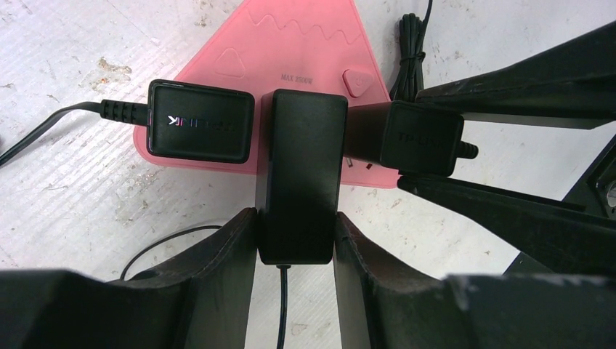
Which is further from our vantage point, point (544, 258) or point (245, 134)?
point (245, 134)

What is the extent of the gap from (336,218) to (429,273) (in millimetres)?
189

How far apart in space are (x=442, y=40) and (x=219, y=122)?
20.5cm

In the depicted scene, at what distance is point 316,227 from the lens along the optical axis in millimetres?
128

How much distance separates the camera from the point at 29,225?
16.4 centimetres

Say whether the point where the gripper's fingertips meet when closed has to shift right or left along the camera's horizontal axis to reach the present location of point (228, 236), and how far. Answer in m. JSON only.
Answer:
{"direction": "left", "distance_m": 0.020}

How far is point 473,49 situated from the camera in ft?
0.820

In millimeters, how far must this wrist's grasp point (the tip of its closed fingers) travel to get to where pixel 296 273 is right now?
94

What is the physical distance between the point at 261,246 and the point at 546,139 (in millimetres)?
312

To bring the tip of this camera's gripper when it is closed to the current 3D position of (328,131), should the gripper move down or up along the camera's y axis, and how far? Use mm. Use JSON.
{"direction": "up", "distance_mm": 35}

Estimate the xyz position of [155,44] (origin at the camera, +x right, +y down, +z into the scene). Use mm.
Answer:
(-82, -73, 170)

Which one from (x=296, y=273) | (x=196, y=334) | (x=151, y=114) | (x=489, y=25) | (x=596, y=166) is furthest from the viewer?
(x=596, y=166)

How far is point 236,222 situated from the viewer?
0.120 metres

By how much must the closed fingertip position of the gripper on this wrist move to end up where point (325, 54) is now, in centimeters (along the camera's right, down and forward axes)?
(1.4, -7.9, 0.8)

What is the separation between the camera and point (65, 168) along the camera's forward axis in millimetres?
165

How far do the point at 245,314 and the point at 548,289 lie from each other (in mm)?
100

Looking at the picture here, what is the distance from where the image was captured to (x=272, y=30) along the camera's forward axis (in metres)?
0.149

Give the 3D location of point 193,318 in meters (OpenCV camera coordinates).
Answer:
(-0.022, 0.027, 0.062)

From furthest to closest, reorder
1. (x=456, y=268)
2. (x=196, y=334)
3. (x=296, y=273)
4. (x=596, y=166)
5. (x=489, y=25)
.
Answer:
1. (x=596, y=166)
2. (x=456, y=268)
3. (x=489, y=25)
4. (x=296, y=273)
5. (x=196, y=334)

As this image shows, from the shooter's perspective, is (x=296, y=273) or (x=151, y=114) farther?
(x=296, y=273)

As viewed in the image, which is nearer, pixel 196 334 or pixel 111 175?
pixel 196 334

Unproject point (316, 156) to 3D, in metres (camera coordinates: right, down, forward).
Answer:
(0.004, -0.008, 0.122)

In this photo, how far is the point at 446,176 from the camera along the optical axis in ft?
0.420

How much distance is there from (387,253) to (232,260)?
0.149ft

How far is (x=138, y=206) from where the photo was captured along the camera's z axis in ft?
0.596

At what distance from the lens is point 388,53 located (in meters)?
0.223

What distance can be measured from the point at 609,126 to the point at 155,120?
1.456ft
